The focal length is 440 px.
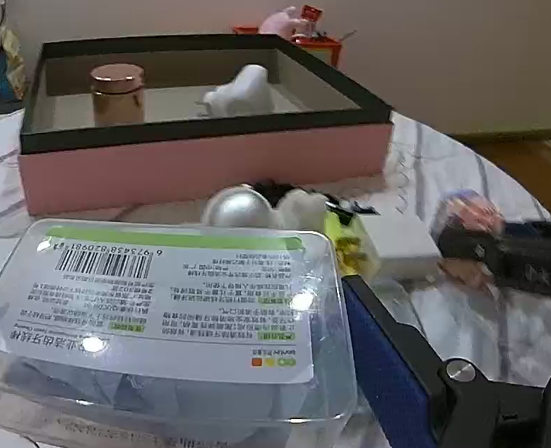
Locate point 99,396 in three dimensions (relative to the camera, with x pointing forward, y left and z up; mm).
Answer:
(76, 32, -35)

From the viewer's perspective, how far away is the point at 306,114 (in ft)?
0.995

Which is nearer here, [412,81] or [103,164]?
[103,164]

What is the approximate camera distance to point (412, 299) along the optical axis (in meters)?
0.252

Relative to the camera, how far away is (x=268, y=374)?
88mm

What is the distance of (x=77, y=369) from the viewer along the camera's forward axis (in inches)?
3.16

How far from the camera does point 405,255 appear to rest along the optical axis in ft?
0.829

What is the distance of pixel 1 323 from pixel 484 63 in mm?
2413

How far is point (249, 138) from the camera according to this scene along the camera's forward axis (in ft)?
0.961

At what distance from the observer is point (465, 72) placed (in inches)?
78.28

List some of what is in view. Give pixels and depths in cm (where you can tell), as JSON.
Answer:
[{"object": "pink box", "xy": [200, 169], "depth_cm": 29.1}, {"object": "rose-gold jar", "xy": [117, 95], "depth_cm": 32.8}, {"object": "clear plastic box", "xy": [167, 328]}]

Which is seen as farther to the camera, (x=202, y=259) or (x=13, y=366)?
(x=202, y=259)

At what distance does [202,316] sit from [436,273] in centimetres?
21.6

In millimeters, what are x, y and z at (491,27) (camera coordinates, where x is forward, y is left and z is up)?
(1902, -1188, 920)

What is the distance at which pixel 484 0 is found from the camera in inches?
70.42

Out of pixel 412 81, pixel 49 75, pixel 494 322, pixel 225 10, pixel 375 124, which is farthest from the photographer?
pixel 412 81

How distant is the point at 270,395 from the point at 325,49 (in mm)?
1434

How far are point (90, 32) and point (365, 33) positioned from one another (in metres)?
1.080
